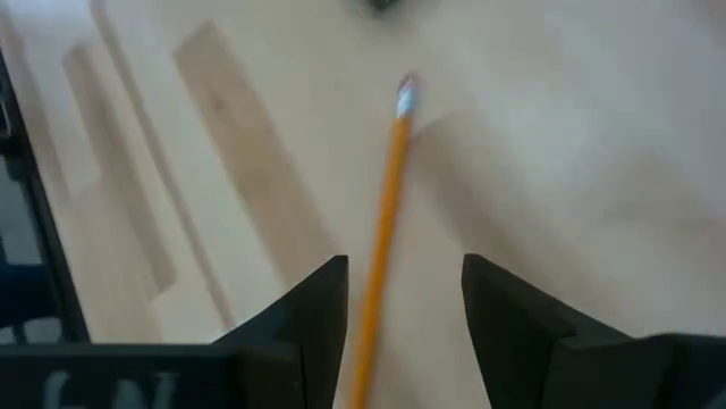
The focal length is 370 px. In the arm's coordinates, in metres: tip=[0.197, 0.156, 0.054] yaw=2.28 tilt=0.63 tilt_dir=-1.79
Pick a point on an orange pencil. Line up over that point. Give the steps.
Orange pencil: at (410, 83)
Going straight down, the gripper lands at: (445, 264)
Gap right in the picture ≈ -0.016 m
Gap up in the picture ≈ 0.094 m
Picture right, in the arm's axes = (cos(yaw), sin(yaw)) = (cos(2.28), sin(2.28)) = (-0.651, 0.759)
Picture up, in the arm's axes = (-sin(yaw), cos(yaw)) = (-0.759, -0.651)
Move = gap right × picture right + gap up × picture up = -0.016 × (-0.651, 0.759) + 0.094 × (-0.759, -0.651) = (-0.061, -0.073) m
Target = tip + move = (0.197, 0.156) + (-0.061, -0.073) = (0.136, 0.083) m
Length of the move = √((-0.061)² + (-0.073)²) = 0.095 m
Already lined up (within 0.02 m)? 0.095 ≥ 0.02, so no
